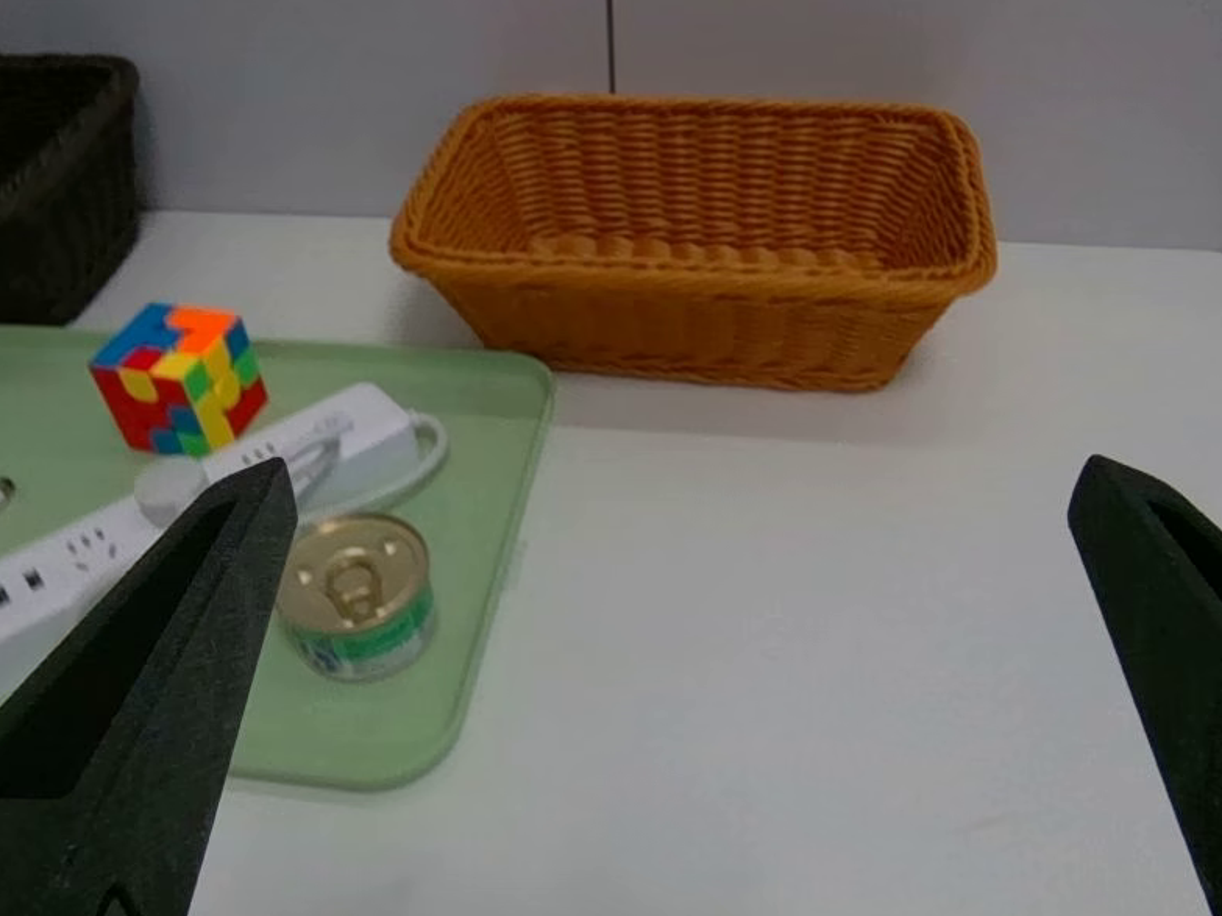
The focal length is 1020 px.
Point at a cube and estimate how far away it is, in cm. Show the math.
Pixel: (178, 376)
Edges: (110, 414), (250, 344)
Span in pixels = √((250 − 110)² + (414 − 344)²) = 157 px
True span ≈ 7.7 cm
Depth = focal length × true span / span in pixels = 1020 × 7.7 / 157 = 50.0 cm
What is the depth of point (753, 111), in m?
0.584
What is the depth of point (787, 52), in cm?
58.0
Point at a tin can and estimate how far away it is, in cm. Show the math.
Pixel: (358, 568)
Edges: (355, 515), (355, 679)
Span in pixels = 679 − 515 = 164 px
True span ≈ 6.9 cm
Depth = focal length × true span / span in pixels = 1020 × 6.9 / 164 = 42.9 cm
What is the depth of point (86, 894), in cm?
7.0
